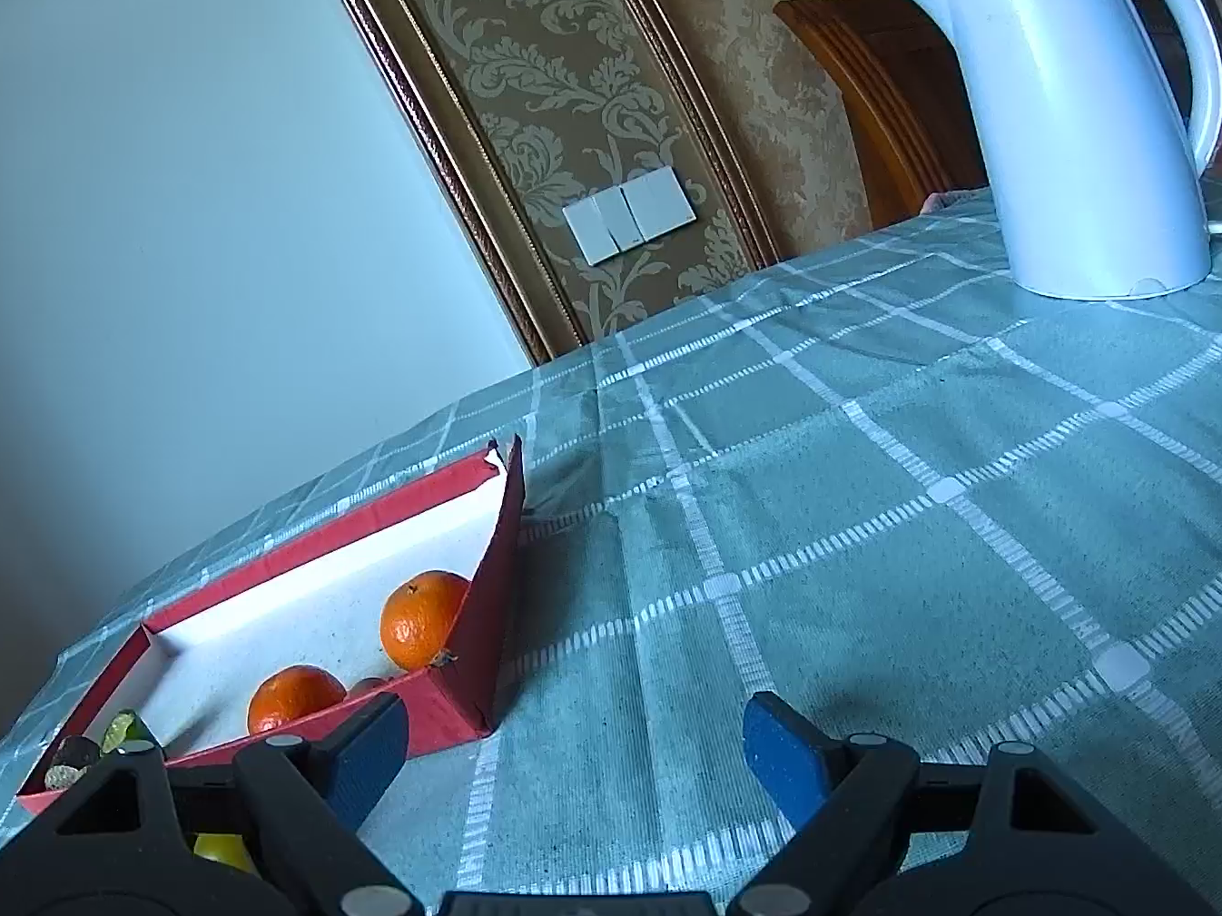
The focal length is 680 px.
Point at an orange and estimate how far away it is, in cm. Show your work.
Position in the image: (419, 615)
Edges: (398, 665), (437, 570)
Size in the image = sqrt((437 - 398)**2 + (665 - 570)**2) = 103 px
Actual size ~ 3.9 cm
Distance = focal length * actual size / size in the image = 680 * 3.9 / 103 = 25.7 cm
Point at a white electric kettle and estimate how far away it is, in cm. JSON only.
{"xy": [1095, 168], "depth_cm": 23.8}
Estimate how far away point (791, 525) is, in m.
0.246
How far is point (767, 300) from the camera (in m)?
0.517
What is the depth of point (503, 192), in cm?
78.6
